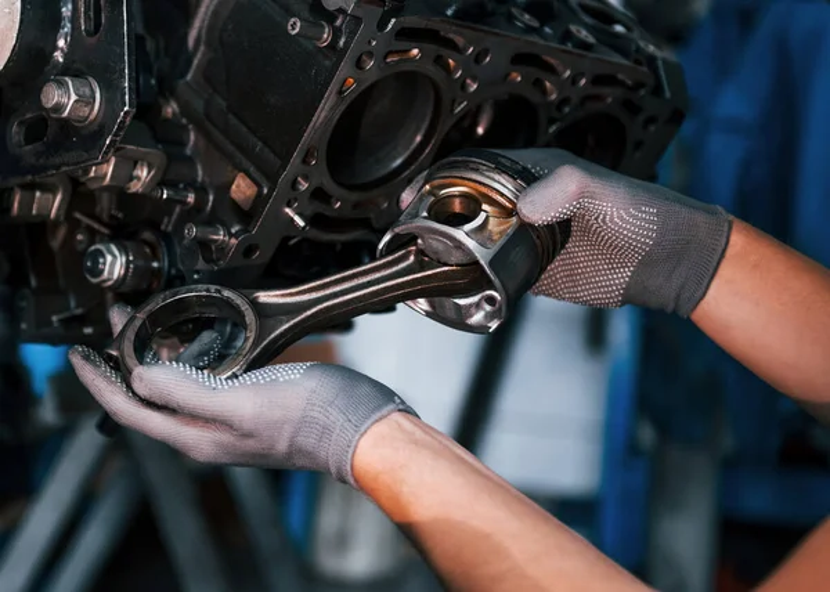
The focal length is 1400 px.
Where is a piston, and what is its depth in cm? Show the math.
Pixel: (476, 235)
Edges: (462, 152), (491, 331)
Apparent span = sqrt((491 - 462)^2 + (331 - 152)^2) = 181 px
Real span ≈ 10.5 cm
Depth = focal length * real span / apparent span = 1400 * 10.5 / 181 = 81.2 cm
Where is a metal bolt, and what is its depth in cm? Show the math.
Pixel: (71, 98)
Edges: (40, 93), (100, 104)
Apparent span = sqrt((100 - 40)^2 + (104 - 93)^2) = 61 px
Real span ≈ 3.5 cm
Depth = focal length * real span / apparent span = 1400 * 3.5 / 61 = 80.3 cm
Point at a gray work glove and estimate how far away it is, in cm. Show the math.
Pixel: (244, 407)
Edges: (80, 379), (412, 412)
Apparent span = sqrt((412 - 80)^2 + (412 - 379)^2) = 334 px
Real span ≈ 18.2 cm
Depth = focal length * real span / apparent span = 1400 * 18.2 / 334 = 76.3 cm
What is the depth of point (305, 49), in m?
0.798
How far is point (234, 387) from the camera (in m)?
0.763
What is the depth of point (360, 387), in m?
0.765
